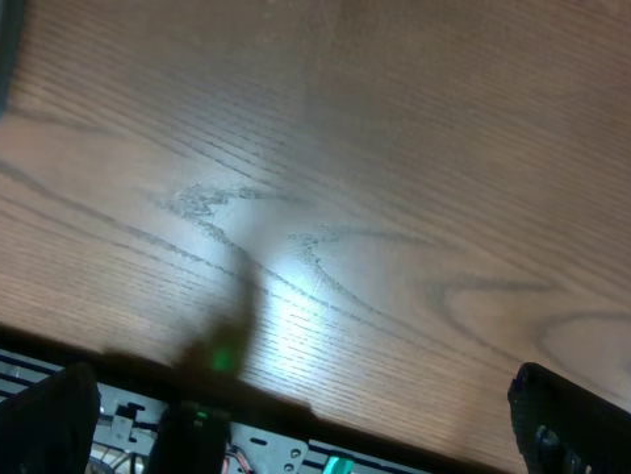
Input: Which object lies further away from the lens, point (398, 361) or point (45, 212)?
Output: point (398, 361)
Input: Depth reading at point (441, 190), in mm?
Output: 321
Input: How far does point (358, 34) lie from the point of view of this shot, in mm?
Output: 280
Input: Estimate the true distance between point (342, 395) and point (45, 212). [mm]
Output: 298
